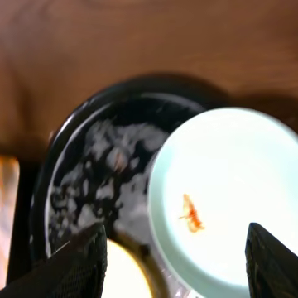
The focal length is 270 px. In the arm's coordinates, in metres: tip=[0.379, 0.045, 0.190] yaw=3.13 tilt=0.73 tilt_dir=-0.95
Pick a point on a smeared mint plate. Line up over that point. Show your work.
Smeared mint plate: at (242, 199)
Going straight down, the gripper lands at: (263, 208)
Error right in the picture: about -0.020 m
Error up in the picture: about 0.009 m
Picture right, in the arm's axes = (cos(yaw), sin(yaw)) = (cos(3.13), sin(3.13)) = (-1.000, 0.012)
Picture up, in the arm's axes = (-sin(yaw), cos(yaw)) = (-0.012, -1.000)
Move = error right * picture right + error up * picture up = -0.020 * (-1.000, 0.012) + 0.009 * (-0.012, -1.000) = (0.020, -0.009) m
New position = tip + move = (0.379, 0.045) + (0.020, -0.009) = (0.399, 0.036) m
Distance to move = sqrt(0.020^2 + (-0.009)^2) = 0.022 m
Lined up before moving (within 0.02 m)? 0.022 >= 0.02, so no
